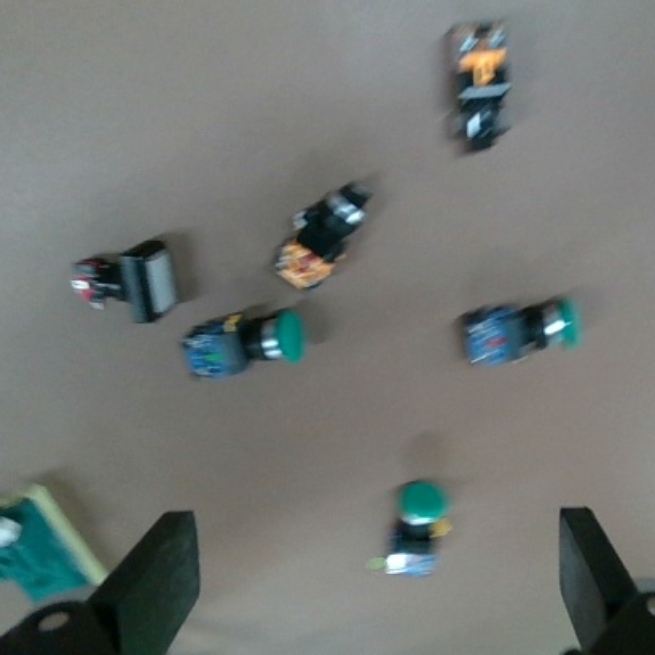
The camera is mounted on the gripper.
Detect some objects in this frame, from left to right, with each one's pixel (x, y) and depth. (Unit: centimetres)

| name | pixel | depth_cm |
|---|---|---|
| small toy figure | [142, 276] | 40.4 |
| small toy figure | [222, 346] | 42.8 |
| small toy figure | [306, 258] | 41.1 |
| small toy figure | [411, 549] | 50.6 |
| small toy figure | [478, 51] | 36.4 |
| small toy figure | [504, 333] | 43.8 |

